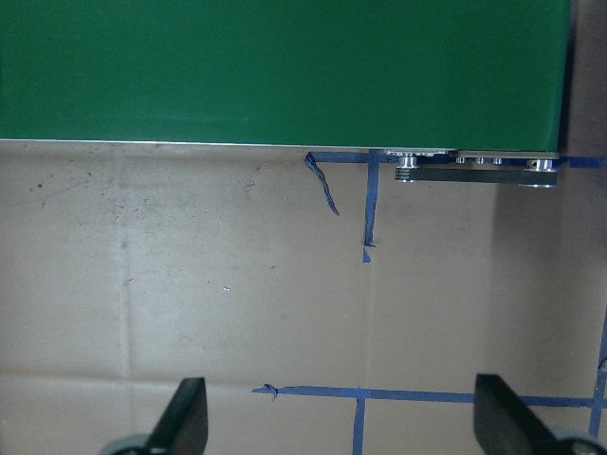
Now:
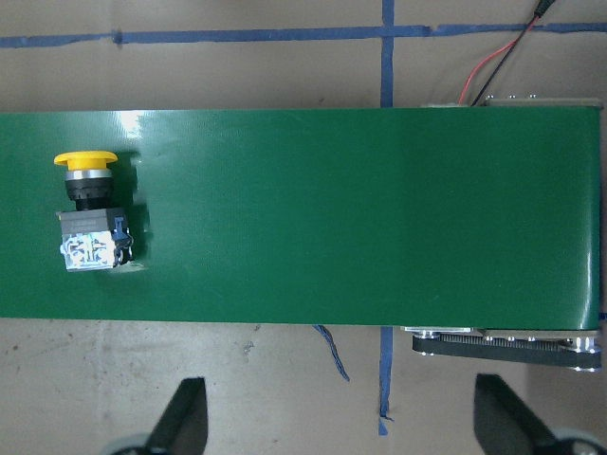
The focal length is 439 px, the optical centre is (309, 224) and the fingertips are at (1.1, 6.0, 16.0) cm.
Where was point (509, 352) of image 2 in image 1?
[479, 174]
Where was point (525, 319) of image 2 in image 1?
[495, 138]
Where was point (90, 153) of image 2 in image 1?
out of view
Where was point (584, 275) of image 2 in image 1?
[550, 88]
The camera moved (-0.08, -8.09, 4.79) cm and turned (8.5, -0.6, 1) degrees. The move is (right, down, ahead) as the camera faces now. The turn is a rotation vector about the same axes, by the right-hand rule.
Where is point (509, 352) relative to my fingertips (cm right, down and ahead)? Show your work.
In image 1: (479, 174)
Lens distortion: small
Corrected for the turn = (479, 174) rotated by (-8.5, 0.6, -1) degrees = (483, 236)
Shift in y = 236 - 352 = -116 px
Pixels from centre = 236 - 224 = 12 px
Depth = (focal length * move down - pixels from centre * move ahead) / shift = (439 * (-8.09) - 12 * 4.79) / (-116) = (-3551.51 - 57.48) / (-116) = -3608.99 / (-116) = 31.1 cm
Right of the camera = (x - centre x) * depth / focal length = (509 - 309) * 31.1 / 439 = 14.2 cm
Down from the camera = (y - centre y) * depth / focal length = (352 - 224) * 31.1 / 439 = 9.1 cm
Offset = (right, down, depth) - fingertips = (14.2, 9.1, 31.1) - (1.1, 6.0, 16.0) = (13.1, 3.1, 15.1) cm
Would the fingertips close on that exact spot? no
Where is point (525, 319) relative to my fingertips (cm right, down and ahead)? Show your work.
In image 1: (495, 138)
Lens distortion: small
Corrected for the turn = (495, 138) rotated by (-8.5, 0.6, -1) degrees = (496, 201)
Shift in y = 201 - 319 = -118 px
Pixels from centre = 201 - 224 = -23 px
Depth = (focal length * move down - pixels from centre * move ahead) / shift = (439 * (-8.09) - (-23) * 4.79) / (-118) = (-3551.51 - (-110.17)) / (-118) = -3441.34 / (-118) = 29.2 cm
Right of the camera: about 14.5 cm
Down from the camera: about 6.4 cm
Offset = (right, down, depth) - fingertips = (14.5, 6.4, 29.2) - (1.1, 6.0, 16.0) = (13.4, 0.4, 13.2) cm
Would the fingertips close on that exact spot? no
